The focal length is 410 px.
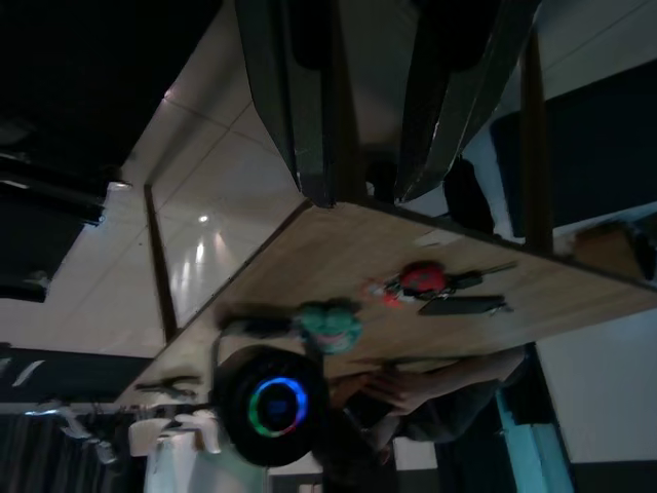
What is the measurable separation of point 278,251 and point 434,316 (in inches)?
10.96

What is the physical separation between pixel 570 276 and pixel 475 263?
0.494 feet

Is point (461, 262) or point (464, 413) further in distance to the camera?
point (464, 413)

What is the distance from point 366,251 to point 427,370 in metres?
0.593

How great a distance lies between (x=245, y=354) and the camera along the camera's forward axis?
448 millimetres

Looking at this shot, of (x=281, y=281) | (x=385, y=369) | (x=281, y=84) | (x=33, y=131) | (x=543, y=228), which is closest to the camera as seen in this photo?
(x=281, y=84)

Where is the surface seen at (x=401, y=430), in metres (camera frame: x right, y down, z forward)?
(0.183, 0.437, 1.013)

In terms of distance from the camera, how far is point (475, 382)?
2.844 feet

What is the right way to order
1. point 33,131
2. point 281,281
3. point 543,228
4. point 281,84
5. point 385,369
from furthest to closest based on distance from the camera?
1. point 33,131
2. point 385,369
3. point 543,228
4. point 281,281
5. point 281,84

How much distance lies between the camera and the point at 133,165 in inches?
49.83

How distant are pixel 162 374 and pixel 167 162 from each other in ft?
2.370

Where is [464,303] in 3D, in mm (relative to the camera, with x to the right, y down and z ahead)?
(170, 62, 511)

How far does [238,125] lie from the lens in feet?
3.787

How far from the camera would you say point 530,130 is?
767mm

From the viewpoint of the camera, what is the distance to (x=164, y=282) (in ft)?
3.715

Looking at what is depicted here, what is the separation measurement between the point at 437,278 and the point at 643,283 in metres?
0.353

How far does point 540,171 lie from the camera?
733 mm

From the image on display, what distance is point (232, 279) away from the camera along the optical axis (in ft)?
1.353

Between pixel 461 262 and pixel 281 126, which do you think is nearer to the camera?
pixel 281 126

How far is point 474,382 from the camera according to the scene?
86.5cm

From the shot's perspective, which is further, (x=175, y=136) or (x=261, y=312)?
(x=175, y=136)

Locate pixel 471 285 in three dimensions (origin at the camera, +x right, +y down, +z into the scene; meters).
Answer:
(0.160, 0.035, 0.456)

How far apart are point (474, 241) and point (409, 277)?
0.241 ft
